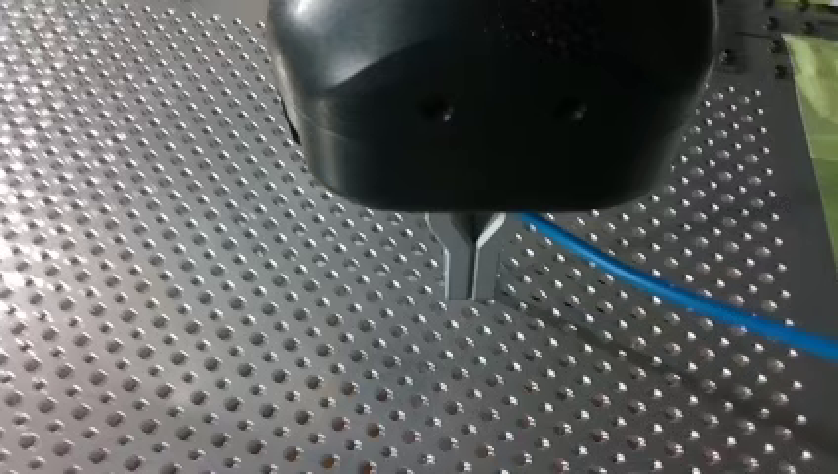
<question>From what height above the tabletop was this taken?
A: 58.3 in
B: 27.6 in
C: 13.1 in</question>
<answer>C</answer>
